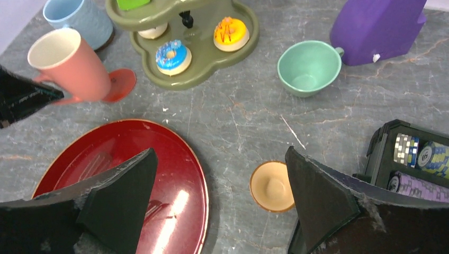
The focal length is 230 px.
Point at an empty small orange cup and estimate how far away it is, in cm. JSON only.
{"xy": [271, 186], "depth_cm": 29.3}
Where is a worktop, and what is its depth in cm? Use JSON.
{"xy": [233, 117], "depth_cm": 39.6}
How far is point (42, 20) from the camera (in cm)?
59.5
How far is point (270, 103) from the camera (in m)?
0.39
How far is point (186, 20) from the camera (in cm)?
44.9
